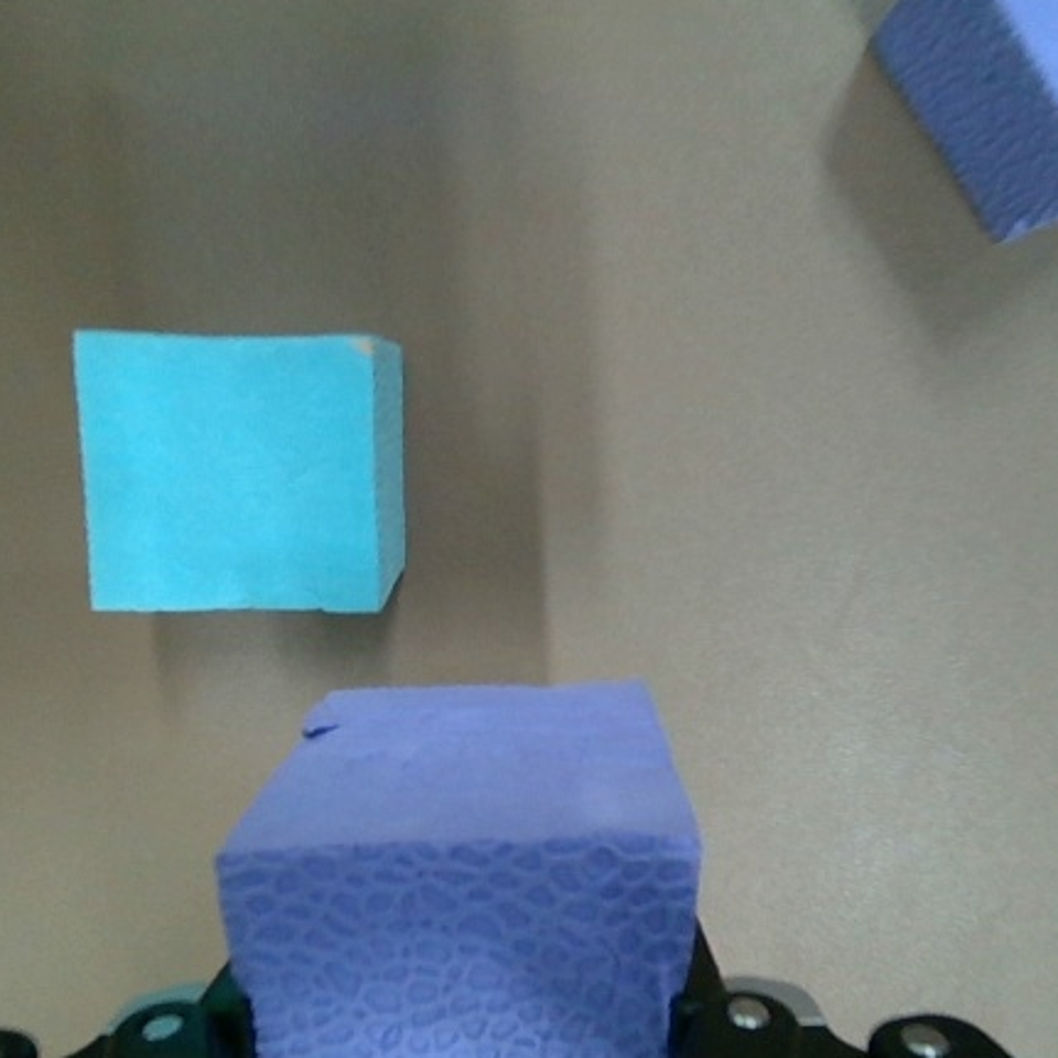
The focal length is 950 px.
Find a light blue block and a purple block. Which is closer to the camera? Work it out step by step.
Light blue block: pixel (241, 460), depth ~ 20.1 cm
Purple block: pixel (460, 872), depth ~ 11.3 cm
Comparison: 11.3 < 20.1
Closer to the camera: purple block
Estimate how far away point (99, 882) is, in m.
0.288
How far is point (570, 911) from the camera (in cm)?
11.5
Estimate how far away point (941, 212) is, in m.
0.237
